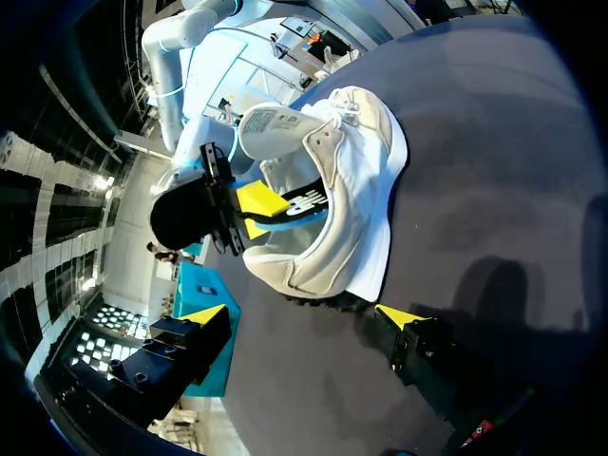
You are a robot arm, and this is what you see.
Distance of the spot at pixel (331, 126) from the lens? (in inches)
6.0in
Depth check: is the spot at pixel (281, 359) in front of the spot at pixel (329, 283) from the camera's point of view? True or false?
False
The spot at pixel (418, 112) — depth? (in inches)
7.3in
